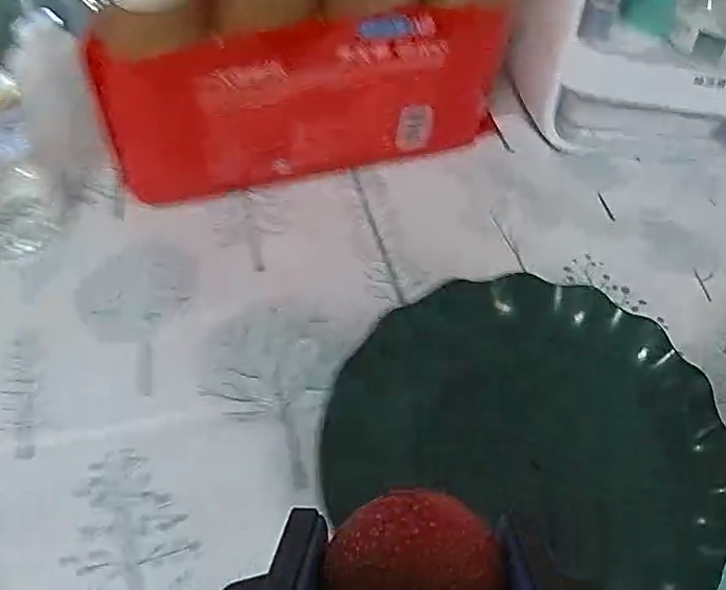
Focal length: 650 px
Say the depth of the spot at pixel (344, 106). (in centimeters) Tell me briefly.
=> Depth: 42.7 centimetres.
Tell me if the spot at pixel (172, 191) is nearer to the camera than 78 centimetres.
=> yes
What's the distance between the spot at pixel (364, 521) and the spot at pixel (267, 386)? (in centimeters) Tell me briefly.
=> Around 27.5 centimetres.
